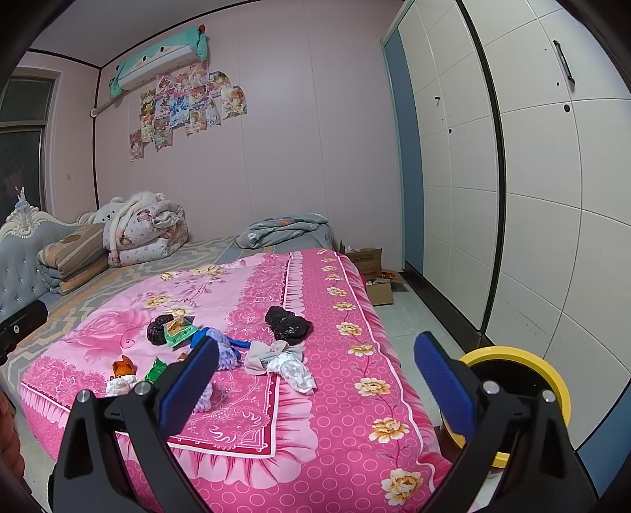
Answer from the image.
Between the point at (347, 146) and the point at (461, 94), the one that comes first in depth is the point at (461, 94).
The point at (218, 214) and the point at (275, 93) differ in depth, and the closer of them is the point at (275, 93).
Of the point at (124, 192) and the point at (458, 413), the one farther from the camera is the point at (124, 192).
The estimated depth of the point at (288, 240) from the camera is 1.46 metres.
